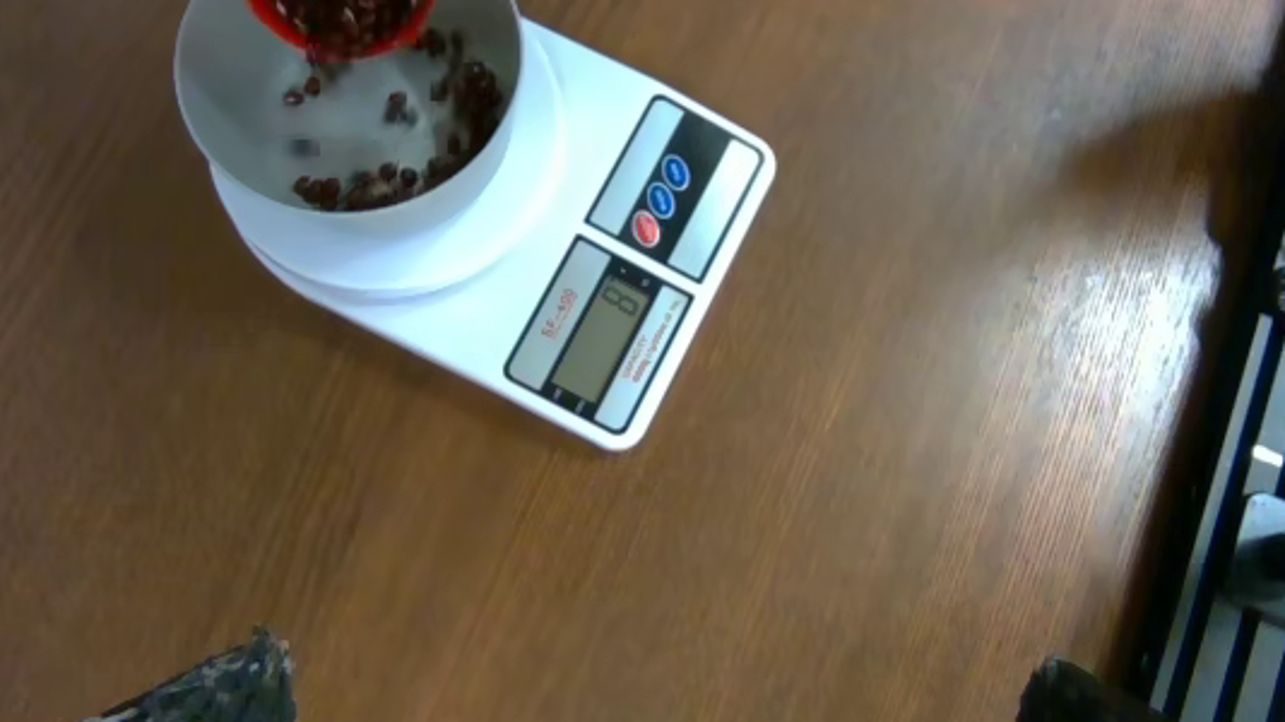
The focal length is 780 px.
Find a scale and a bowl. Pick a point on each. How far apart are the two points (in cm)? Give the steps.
Scale: at (552, 290), depth ≈ 32.3 cm
Bowl: at (268, 140), depth ≈ 30.3 cm
Gap in the image plane ≈ 12.2 cm
Depth gap = 32.3 - 30.3 = 2.0 cm
Straight-line distance = √(gap in the image plane² + depth gap²) = √(12.2² + 2.0²) = 12.4 cm
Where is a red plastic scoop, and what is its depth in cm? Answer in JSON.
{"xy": [273, 22], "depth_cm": 24.2}
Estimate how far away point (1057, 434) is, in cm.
34.4
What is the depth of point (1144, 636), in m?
0.33
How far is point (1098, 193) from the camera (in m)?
0.36
